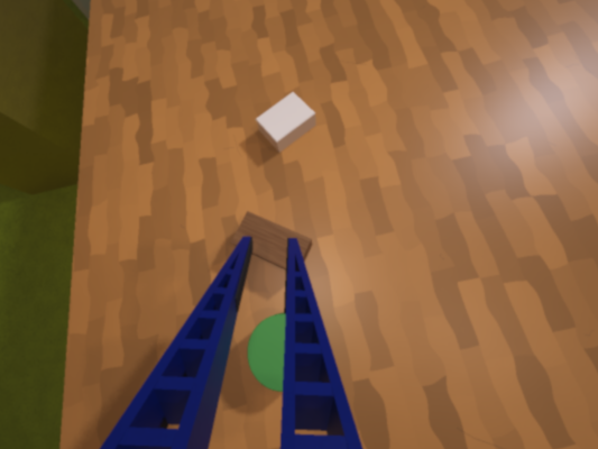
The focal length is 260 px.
Checking: how far is the point at [313, 174] from my camera right now?

The depth is 20.6 centimetres.

Would the cylinder @ [268, 351] be farther from the viewpoint than the point at [134, 130]?

no

Looking at this photo, what's the depth of the point at [541, 265]?

The depth is 17.7 centimetres.

How far is it from the block @ [269, 239] over to the cylinder @ [268, 351]?

Roughly 6.7 centimetres in a straight line.

Distance of the block @ [269, 239] from the lens?

Close to 17.5 centimetres.

Report the point-to-point distance between the point at [516, 113] and the point at [138, 60].

About 34.4 centimetres.

Camera-to-point at [138, 60] range?

25.4 centimetres or so.

